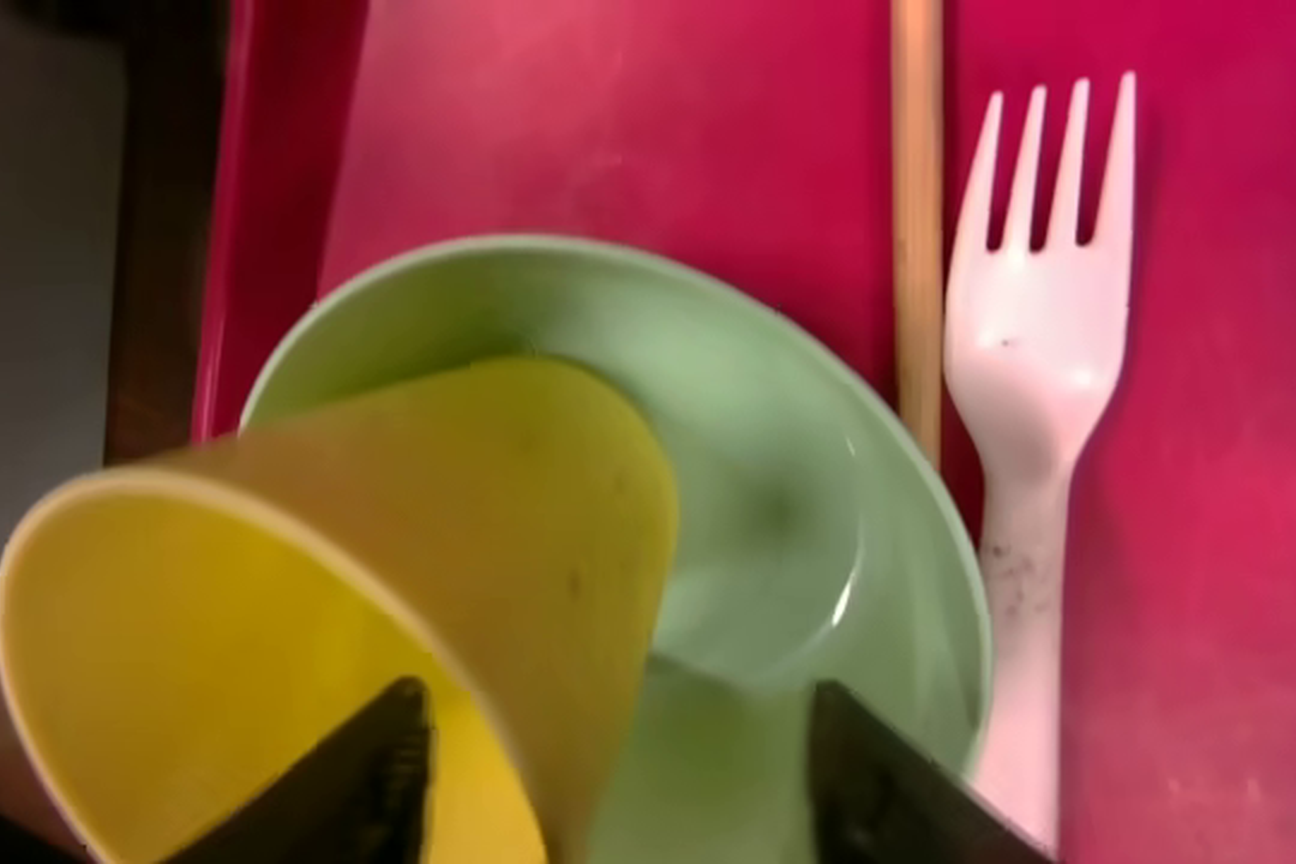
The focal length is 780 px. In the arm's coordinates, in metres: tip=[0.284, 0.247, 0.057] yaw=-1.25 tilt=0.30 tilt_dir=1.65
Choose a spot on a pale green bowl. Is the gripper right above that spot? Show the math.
Pale green bowl: at (790, 481)
Spot straight below the gripper: (615, 715)
Offset right in the picture: about 0.016 m
Offset up in the picture: about 0.006 m
Picture right, in the arm's axes = (cos(yaw), sin(yaw)) = (cos(-1.25), sin(-1.25)) = (0.315, -0.949)
Picture up, in the arm's axes = (-sin(yaw), cos(yaw)) = (0.949, 0.315)
Move = offset right * picture right + offset up * picture up = 0.016 * (0.315, -0.949) + 0.006 * (0.949, 0.315) = (0.011, -0.013) m
New position = tip + move = (0.284, 0.247) + (0.011, -0.013) = (0.295, 0.234) m
Distance to move = sqrt(0.011^2 + (-0.013)^2) = 0.017 m
Lined up (within 0.02 m)? 0.017 < 0.02, so yes
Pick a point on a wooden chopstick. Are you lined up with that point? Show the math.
Wooden chopstick: at (915, 195)
Spot straight below the gripper: (615, 715)
Offset right in the picture: about 0.031 m
Offset up in the picture: about 0.057 m
Picture right, in the arm's axes = (cos(yaw), sin(yaw)) = (cos(-1.25), sin(-1.25)) = (0.315, -0.949)
Picture up, in the arm's axes = (-sin(yaw), cos(yaw)) = (0.949, 0.315)
Move = offset right * picture right + offset up * picture up = 0.031 * (0.315, -0.949) + 0.057 * (0.949, 0.315) = (0.064, -0.011) m
New position = tip + move = (0.284, 0.247) + (0.064, -0.011) = (0.348, 0.236) m
Distance to move = sqrt(0.064^2 + (-0.011)^2) = 0.065 m
Lined up (within 0.02 m)? 0.065 >= 0.02, so no
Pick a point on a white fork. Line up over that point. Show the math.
White fork: at (1035, 286)
Spot straight below the gripper: (615, 715)
Offset right in the picture: about 0.050 m
Offset up in the picture: about 0.045 m
Picture right, in the arm's axes = (cos(yaw), sin(yaw)) = (cos(-1.25), sin(-1.25)) = (0.315, -0.949)
Picture up, in the arm's axes = (-sin(yaw), cos(yaw)) = (0.949, 0.315)
Move = offset right * picture right + offset up * picture up = 0.050 * (0.315, -0.949) + 0.045 * (0.949, 0.315) = (0.058, -0.033) m
New position = tip + move = (0.284, 0.247) + (0.058, -0.033) = (0.342, 0.214) m
Distance to move = sqrt(0.058^2 + (-0.033)^2) = 0.067 m
Lined up before the move (within 0.02 m)? 0.067 >= 0.02, so no
